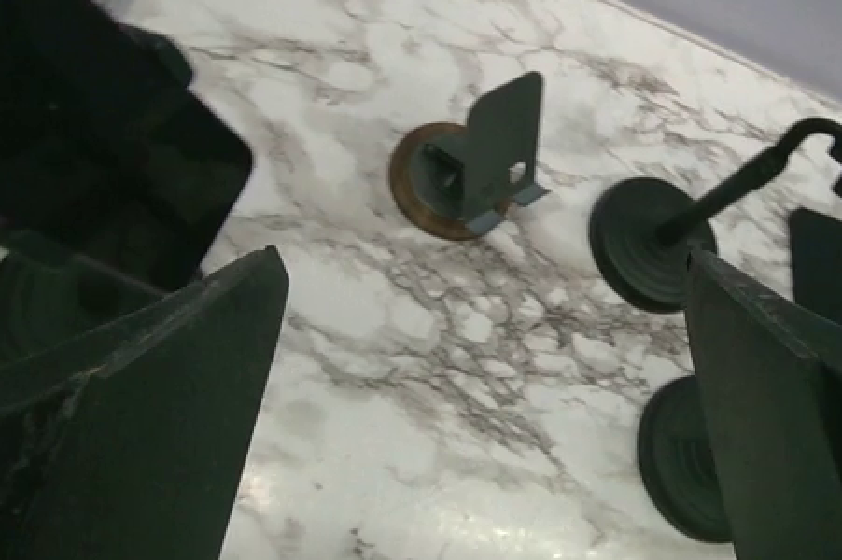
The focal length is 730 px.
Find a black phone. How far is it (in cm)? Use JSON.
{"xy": [53, 131], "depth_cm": 22.3}
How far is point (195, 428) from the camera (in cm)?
10.9
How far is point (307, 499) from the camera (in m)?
0.410
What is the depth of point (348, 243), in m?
0.488
